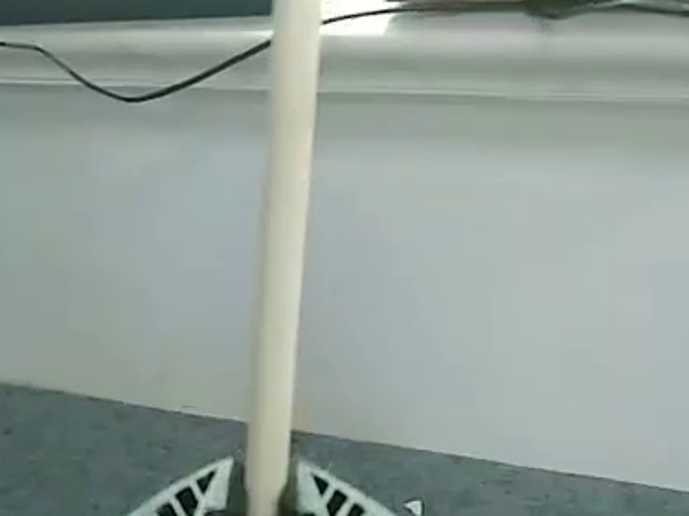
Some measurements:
Work out how far pixel (63,504) is from the camera's viewpoint.
a) 31.8 cm
b) 20.2 cm
c) 50.1 cm
-> c
Compute the depth of pixel (585,63) in camera coordinates.
a) 9.0 cm
b) 33.7 cm
c) 17.4 cm
d) 65.1 cm
-> b
How far away from the viewer does pixel (482,291) sit?
a) 78.9 cm
b) 43.6 cm
c) 142.9 cm
-> b
Which is farther away in this picture, pixel (120,226) or pixel (612,120)?
a) pixel (120,226)
b) pixel (612,120)
-> a
